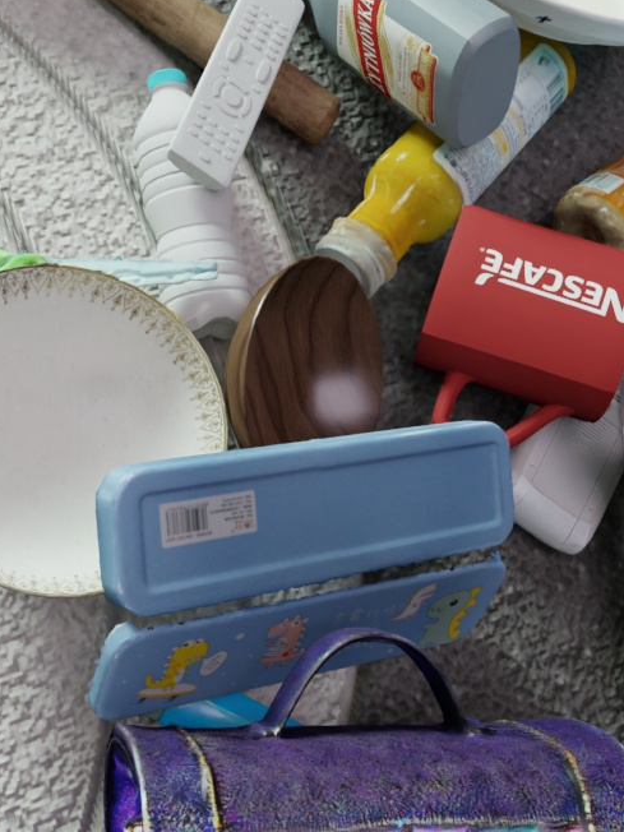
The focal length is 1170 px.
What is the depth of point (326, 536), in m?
0.499
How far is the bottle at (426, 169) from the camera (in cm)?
62.9
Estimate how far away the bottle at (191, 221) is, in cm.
58.1
